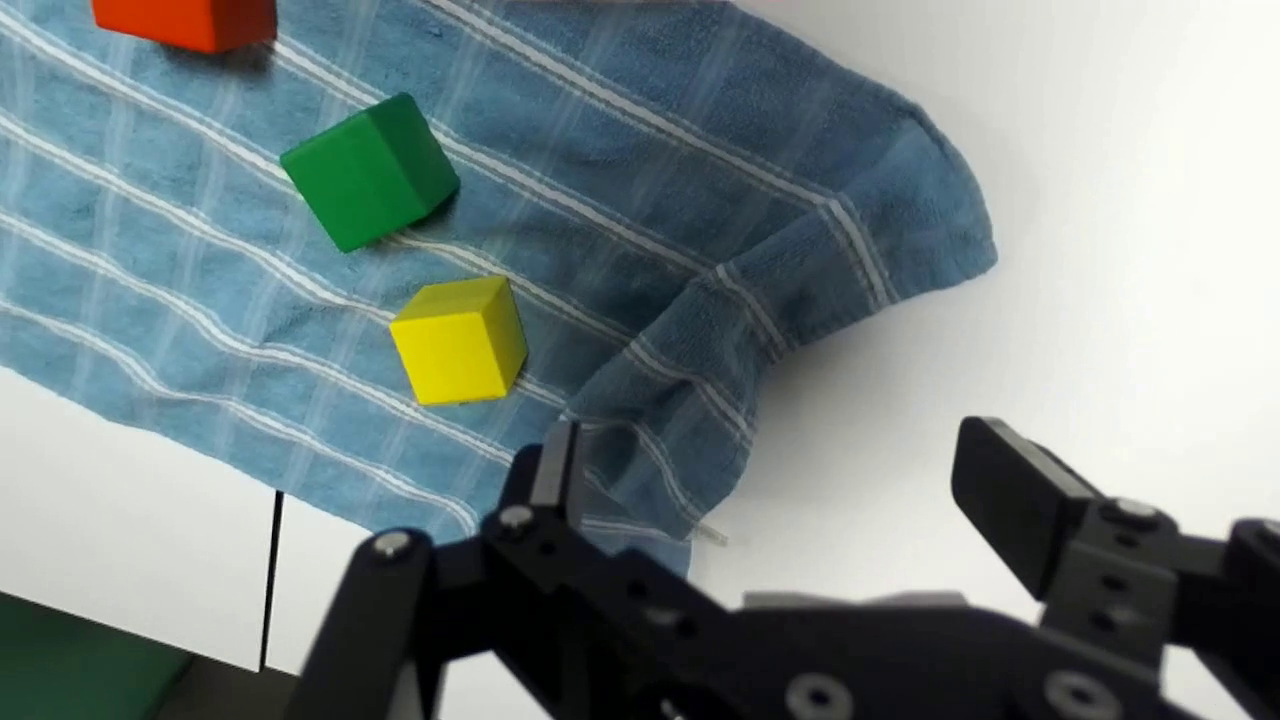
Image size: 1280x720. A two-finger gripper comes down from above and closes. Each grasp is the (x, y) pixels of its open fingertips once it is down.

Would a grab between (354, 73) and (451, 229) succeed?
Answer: Yes

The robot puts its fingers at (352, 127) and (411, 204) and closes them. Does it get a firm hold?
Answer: No

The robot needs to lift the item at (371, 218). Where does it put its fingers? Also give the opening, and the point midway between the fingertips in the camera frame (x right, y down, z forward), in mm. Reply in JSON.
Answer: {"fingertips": [[328, 90], [431, 236]], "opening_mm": 79, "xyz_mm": [-119, -93, 330]}

